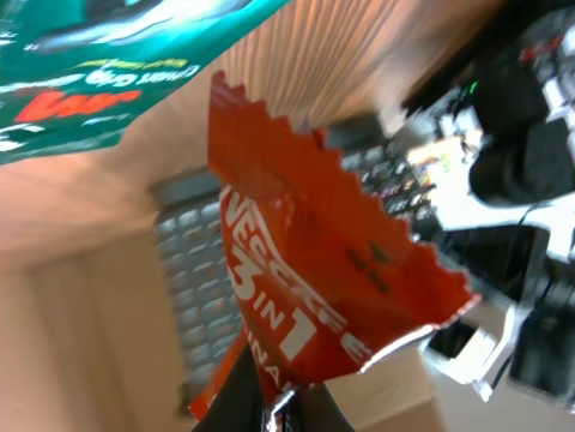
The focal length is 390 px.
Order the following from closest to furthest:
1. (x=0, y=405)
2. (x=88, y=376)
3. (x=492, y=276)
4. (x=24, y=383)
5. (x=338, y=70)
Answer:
(x=492, y=276) < (x=338, y=70) < (x=0, y=405) < (x=24, y=383) < (x=88, y=376)

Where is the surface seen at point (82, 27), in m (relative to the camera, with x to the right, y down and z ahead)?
(-0.069, -0.063, 0.127)

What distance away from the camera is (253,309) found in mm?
86

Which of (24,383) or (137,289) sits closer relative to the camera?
(24,383)

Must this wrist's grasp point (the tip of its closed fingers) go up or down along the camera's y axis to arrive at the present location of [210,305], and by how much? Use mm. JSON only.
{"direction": "down", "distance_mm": 76}

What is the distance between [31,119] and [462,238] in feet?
0.952

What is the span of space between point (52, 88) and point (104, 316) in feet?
2.638

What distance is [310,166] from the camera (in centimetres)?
8.4

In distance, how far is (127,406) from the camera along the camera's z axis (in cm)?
82.9

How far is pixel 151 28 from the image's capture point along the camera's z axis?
0.478 feet

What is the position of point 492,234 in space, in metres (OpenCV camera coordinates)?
(0.153, 0.014, 0.295)

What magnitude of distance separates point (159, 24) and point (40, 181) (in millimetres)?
259

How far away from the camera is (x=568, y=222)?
37.9 centimetres

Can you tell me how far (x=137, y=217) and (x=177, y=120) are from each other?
0.383m

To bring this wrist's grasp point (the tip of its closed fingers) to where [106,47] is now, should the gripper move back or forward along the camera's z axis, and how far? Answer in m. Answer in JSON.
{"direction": "forward", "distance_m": 0.049}

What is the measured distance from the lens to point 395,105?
504 millimetres

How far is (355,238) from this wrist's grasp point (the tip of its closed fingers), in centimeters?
3.9

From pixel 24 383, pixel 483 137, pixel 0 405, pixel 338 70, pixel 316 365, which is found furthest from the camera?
pixel 24 383

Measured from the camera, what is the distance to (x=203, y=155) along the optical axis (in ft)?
1.395

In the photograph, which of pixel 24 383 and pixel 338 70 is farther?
pixel 24 383

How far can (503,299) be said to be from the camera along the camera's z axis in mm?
285

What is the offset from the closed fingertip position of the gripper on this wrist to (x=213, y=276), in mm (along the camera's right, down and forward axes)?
(-87, 40, 381)

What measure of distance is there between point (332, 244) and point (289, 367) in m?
0.026

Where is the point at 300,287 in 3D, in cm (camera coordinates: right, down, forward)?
(0.3, 1.5, 8.1)

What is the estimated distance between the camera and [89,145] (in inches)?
10.19

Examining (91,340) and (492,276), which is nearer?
(492,276)

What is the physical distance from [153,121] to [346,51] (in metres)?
0.157
